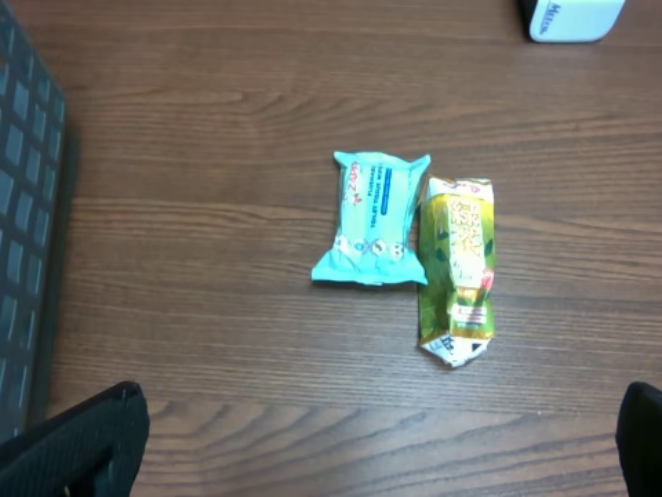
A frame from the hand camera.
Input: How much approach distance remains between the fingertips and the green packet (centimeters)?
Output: 21.5
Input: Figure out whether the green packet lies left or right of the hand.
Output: right
